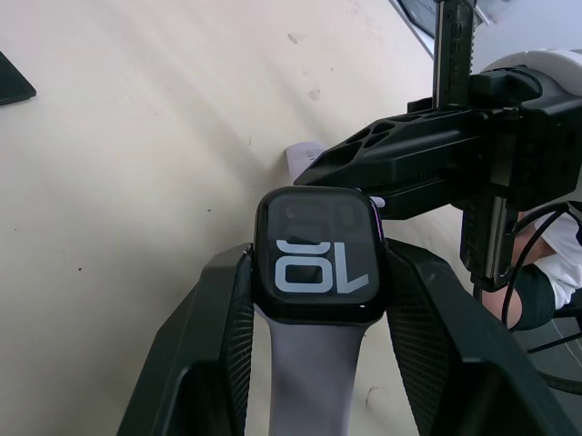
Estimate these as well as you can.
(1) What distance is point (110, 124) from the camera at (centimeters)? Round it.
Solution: 15 centimeters.
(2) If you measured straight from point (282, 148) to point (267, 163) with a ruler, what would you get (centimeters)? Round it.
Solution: 2 centimeters.
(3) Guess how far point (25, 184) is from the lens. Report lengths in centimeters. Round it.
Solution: 12 centimeters.
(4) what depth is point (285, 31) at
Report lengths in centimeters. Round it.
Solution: 28 centimeters.
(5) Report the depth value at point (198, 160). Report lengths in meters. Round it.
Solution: 0.17 meters.
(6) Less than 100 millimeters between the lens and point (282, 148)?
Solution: No.
